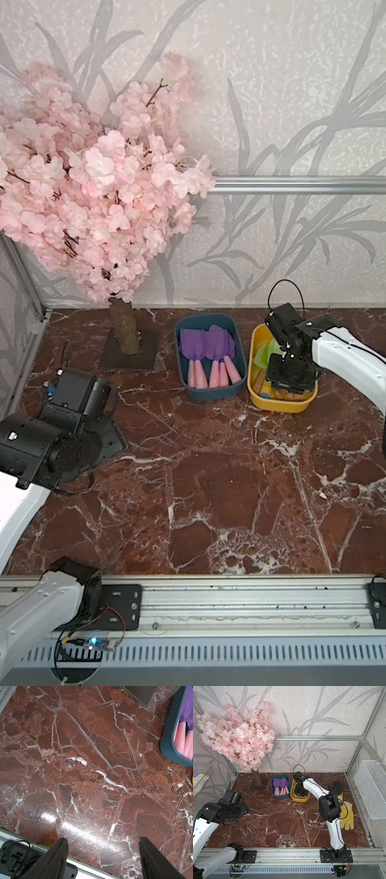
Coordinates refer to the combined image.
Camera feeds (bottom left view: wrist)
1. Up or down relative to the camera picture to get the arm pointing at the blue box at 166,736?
up
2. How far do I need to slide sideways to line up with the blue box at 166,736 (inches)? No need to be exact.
7 in to the right
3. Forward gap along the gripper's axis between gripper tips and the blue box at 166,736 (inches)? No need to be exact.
roughly 11 in
